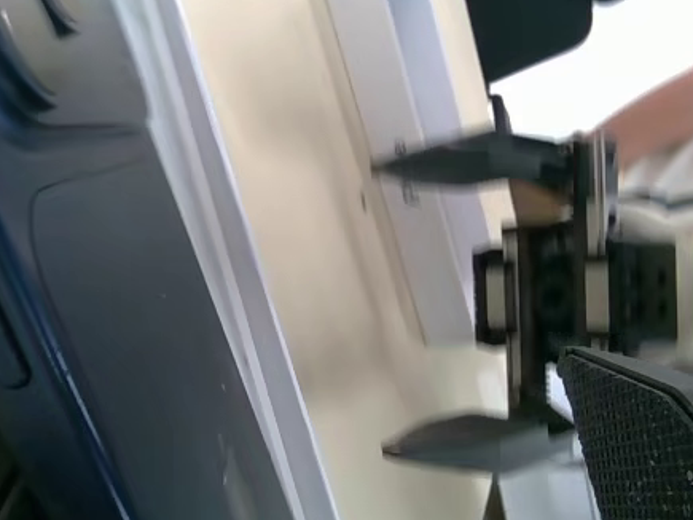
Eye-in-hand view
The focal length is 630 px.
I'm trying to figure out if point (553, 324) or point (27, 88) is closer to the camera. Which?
point (27, 88)
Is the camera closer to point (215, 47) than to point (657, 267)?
no
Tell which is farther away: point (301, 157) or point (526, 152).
point (301, 157)
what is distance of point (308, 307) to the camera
roughly 9.5 inches
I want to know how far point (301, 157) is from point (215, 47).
roughly 2.4 inches
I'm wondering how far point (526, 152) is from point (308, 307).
roughly 3.8 inches
